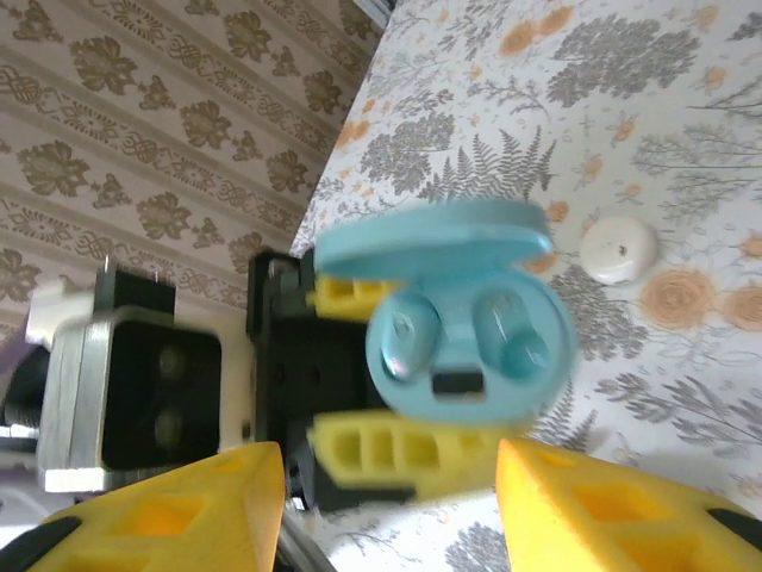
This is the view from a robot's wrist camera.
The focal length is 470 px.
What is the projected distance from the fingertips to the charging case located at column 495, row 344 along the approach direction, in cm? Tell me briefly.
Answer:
Roughly 3.3 cm ahead of the tips.
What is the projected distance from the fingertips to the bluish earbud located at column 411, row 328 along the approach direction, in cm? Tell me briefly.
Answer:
Roughly 4.0 cm ahead of the tips.
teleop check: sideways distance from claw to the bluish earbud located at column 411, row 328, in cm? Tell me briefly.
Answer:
0.6 cm to the right or so.
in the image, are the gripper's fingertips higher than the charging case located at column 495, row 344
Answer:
No.
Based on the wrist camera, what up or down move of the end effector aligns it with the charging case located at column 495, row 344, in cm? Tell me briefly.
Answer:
0.7 cm up in the wrist view.
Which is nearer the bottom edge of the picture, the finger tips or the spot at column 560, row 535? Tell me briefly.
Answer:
The spot at column 560, row 535 is nearer the bottom of the picture than the finger tips.
